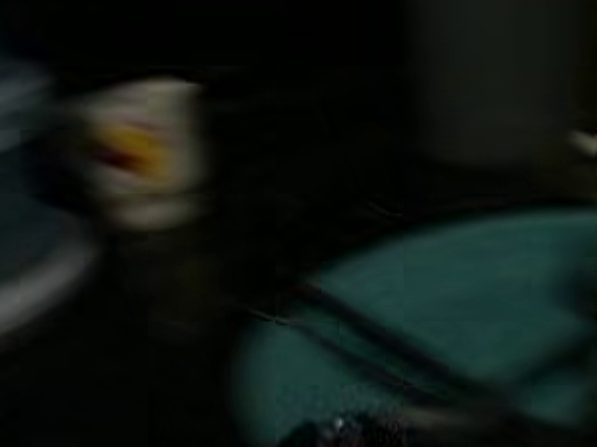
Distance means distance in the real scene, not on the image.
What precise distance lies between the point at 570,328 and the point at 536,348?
0.75 inches

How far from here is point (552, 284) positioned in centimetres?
34.6

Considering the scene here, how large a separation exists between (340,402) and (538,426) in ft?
0.23

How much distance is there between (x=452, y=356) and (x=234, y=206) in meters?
0.27

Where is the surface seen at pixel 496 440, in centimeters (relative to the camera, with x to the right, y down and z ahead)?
(5.3, 5.9, 21.7)

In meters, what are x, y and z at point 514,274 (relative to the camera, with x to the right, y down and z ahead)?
(0.095, 0.023, 0.359)

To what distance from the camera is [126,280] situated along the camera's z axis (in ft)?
1.51

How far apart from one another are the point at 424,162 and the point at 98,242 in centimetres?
22.7

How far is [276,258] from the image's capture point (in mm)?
451

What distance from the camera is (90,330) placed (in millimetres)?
406

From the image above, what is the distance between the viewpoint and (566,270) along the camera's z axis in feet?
1.15

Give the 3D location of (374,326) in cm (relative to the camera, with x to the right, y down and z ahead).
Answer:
(3.1, 4.3, 33.1)

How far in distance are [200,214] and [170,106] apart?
0.242ft

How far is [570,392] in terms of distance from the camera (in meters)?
0.28

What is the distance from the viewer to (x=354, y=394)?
27.6 centimetres

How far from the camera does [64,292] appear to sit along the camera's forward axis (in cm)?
44.9

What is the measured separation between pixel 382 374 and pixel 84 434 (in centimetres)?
12.2

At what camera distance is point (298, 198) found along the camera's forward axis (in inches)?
21.31
